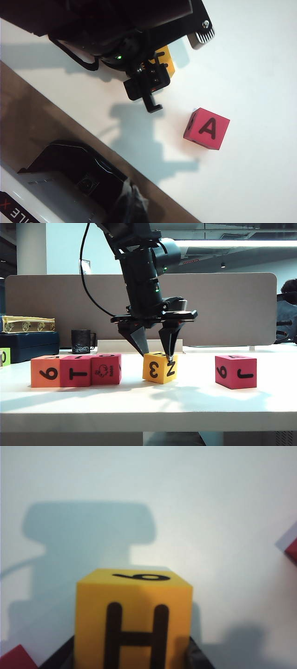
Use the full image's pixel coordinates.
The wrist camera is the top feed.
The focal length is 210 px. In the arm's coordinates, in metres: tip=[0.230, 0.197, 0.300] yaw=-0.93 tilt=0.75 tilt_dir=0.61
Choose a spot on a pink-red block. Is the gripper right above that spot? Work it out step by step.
Pink-red block: at (206, 129)
Where the gripper would land: (142, 163)
Offset right in the picture ≈ 0.098 m
Offset up in the picture ≈ 0.056 m
Picture right, in the arm's axes = (cos(yaw), sin(yaw)) = (cos(-0.93), sin(-0.93)) = (0.598, -0.802)
Picture up, in the arm's axes = (-sin(yaw), cos(yaw)) = (0.802, 0.598)
Move = offset right × picture right + offset up × picture up = 0.098 × (0.598, -0.802) + 0.056 × (0.802, 0.598) = (0.104, -0.045) m
Goal = tip + move = (0.230, 0.197) + (0.104, -0.045) = (0.334, 0.152) m
Distance to move = √(0.104² + (-0.045)²) = 0.113 m
Lined up (within 0.02 m)? 0.113 ≥ 0.02, so no
